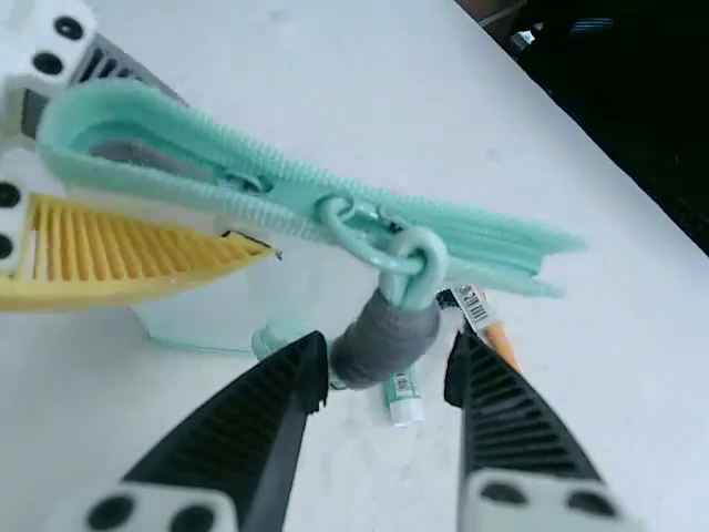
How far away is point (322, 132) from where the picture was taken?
373 mm

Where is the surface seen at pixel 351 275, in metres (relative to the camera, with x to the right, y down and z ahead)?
(-0.009, 0.006, 0.328)

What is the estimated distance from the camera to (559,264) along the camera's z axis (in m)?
0.386

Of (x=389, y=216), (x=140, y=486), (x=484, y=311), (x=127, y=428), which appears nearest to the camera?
(x=140, y=486)

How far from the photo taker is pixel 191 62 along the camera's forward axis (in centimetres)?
36.5

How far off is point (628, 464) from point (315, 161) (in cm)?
29.5

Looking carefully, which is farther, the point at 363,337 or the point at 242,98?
the point at 242,98

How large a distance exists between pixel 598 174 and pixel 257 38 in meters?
0.311

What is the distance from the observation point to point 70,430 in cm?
24.8

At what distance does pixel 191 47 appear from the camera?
37.2 cm

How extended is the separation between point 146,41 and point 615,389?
41.6cm

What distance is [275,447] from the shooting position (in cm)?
9.4

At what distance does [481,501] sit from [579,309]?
33.1 centimetres

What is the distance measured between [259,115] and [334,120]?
0.056m

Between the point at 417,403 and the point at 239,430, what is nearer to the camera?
the point at 239,430

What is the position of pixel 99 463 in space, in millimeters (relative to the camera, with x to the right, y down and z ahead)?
(-130, 97, 245)

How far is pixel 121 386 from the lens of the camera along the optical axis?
263 mm

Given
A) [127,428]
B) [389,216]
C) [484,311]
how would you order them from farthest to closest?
[484,311] → [127,428] → [389,216]

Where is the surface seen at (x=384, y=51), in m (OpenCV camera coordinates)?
(0.017, -0.185, 0.430)

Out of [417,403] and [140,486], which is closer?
[140,486]

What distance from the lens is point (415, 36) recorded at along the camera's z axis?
0.450m

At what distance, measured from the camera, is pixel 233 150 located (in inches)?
4.26

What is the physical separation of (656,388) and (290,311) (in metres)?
0.269
